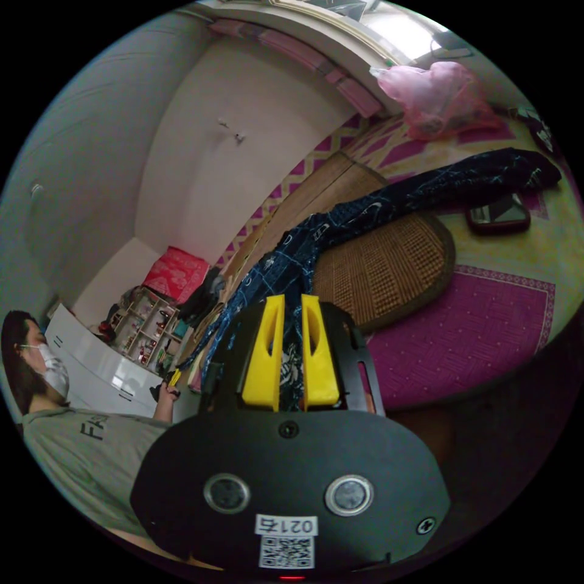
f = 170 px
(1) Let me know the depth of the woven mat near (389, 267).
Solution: Close to 0.295 meters.
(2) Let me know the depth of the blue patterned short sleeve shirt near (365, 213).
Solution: Close to 0.395 meters.
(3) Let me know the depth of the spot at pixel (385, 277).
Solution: Close to 0.292 meters.
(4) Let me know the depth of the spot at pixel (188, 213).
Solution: Close to 2.640 meters.
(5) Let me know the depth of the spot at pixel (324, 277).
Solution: Close to 0.452 meters.
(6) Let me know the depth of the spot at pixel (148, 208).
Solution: Close to 2.513 meters.
